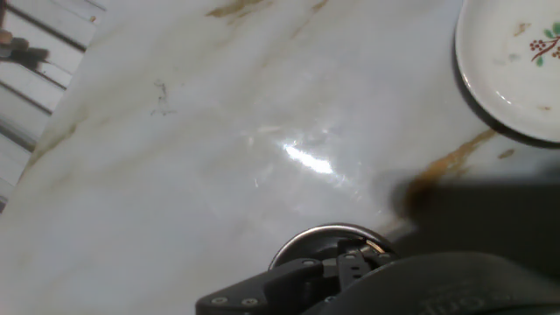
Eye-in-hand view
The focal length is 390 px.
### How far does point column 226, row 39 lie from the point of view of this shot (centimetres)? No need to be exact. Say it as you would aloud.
twenty-four centimetres

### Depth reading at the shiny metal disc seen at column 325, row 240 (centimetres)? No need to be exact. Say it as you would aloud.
twenty-one centimetres

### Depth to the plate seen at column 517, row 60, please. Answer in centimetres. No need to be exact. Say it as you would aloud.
twenty centimetres

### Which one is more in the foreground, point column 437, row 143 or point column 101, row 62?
point column 437, row 143

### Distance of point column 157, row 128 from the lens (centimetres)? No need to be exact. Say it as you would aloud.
twenty-four centimetres

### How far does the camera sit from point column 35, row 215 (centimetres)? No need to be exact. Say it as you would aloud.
twenty-five centimetres

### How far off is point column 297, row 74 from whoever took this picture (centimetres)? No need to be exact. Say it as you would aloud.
twenty-three centimetres

